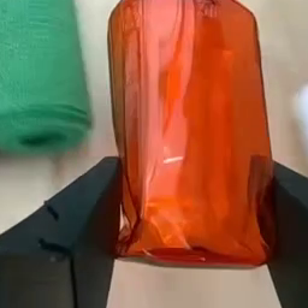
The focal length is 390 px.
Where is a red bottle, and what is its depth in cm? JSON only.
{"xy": [189, 147], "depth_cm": 8.9}
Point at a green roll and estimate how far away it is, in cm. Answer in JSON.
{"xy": [30, 24], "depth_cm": 14.8}
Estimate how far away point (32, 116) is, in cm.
13.7
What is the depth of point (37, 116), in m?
0.137
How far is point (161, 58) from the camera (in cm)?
9.4
